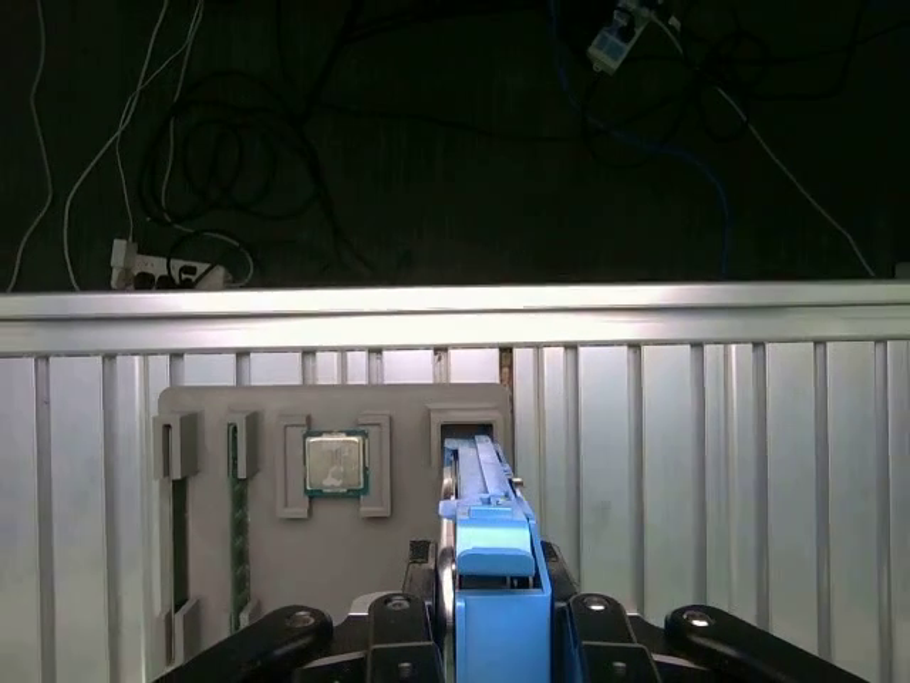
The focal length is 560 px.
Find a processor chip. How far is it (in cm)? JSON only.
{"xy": [333, 454], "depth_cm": 32.0}
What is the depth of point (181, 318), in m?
0.338
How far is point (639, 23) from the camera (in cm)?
117.4
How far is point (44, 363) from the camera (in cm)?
33.6
